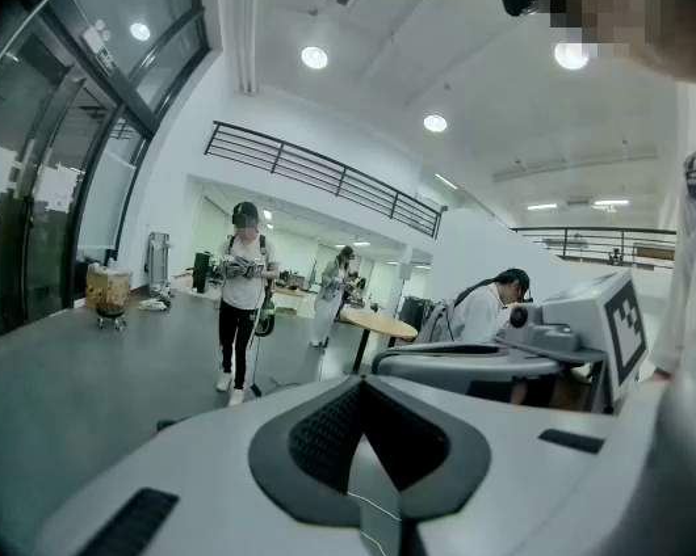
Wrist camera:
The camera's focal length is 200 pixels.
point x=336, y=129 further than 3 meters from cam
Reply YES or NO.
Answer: YES
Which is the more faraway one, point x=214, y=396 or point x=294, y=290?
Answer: point x=294, y=290
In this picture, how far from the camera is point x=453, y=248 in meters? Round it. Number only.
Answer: 4.8
